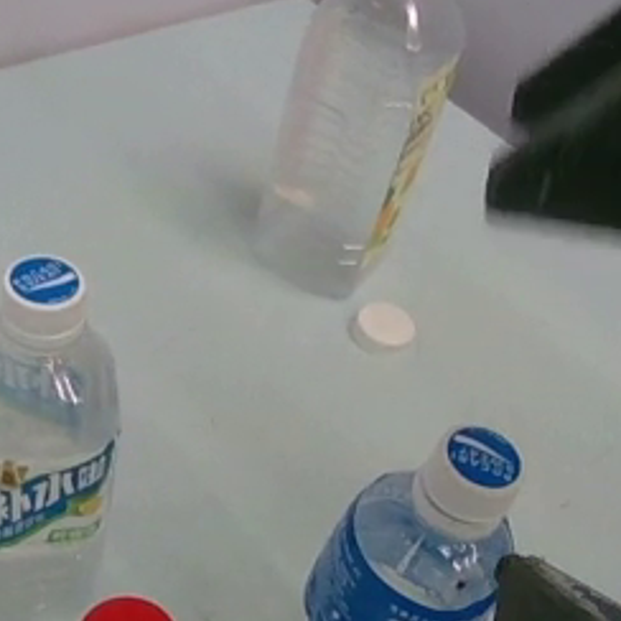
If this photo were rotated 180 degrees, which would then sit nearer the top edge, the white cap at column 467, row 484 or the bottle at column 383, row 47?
The white cap

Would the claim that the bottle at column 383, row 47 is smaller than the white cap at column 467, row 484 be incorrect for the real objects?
Yes

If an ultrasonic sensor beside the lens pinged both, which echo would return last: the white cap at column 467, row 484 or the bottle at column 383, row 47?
The bottle

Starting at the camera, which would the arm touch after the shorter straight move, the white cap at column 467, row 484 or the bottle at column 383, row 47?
The white cap

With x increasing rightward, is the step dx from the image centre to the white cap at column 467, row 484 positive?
Yes

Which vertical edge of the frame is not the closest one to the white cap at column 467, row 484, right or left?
Left

